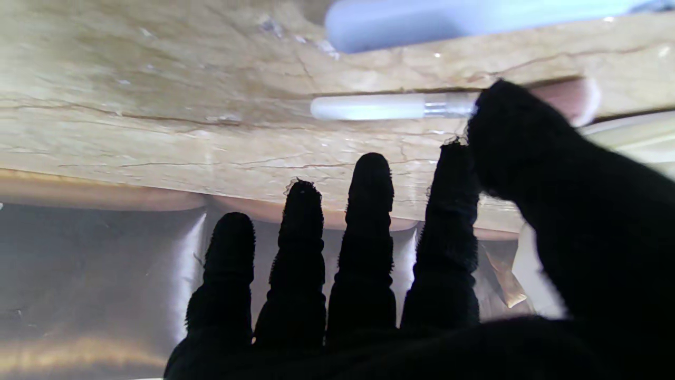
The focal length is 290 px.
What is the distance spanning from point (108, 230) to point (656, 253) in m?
0.461

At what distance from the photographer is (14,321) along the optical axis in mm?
291

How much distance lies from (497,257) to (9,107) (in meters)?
0.856

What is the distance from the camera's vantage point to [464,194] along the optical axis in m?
0.106

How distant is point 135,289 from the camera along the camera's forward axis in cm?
35.1

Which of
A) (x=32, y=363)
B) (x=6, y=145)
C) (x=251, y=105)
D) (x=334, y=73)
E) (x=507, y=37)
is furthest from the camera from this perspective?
(x=32, y=363)

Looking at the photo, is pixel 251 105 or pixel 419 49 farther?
pixel 251 105

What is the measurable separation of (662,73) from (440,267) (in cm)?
11.1

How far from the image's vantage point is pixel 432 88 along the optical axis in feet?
0.408

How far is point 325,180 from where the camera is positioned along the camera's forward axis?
295 millimetres

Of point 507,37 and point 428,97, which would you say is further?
point 428,97

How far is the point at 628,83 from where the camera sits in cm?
11.2

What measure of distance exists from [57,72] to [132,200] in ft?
0.969

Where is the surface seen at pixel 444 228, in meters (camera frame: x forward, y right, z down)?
(0.112, 0.042, 0.016)

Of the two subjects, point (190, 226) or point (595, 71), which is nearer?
point (595, 71)

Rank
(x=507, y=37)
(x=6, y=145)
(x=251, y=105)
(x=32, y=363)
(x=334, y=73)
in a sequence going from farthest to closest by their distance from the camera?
1. (x=32, y=363)
2. (x=6, y=145)
3. (x=251, y=105)
4. (x=334, y=73)
5. (x=507, y=37)

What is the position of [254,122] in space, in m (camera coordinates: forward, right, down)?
(0.169, -0.049, -0.039)

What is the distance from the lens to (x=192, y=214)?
16.23 inches

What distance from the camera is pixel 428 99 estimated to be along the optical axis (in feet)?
0.412

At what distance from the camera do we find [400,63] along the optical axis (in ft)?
0.359

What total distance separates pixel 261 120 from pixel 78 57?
81 mm

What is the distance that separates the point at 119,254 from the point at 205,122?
29.3cm

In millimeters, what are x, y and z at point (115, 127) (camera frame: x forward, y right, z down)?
(186, -144, -39)
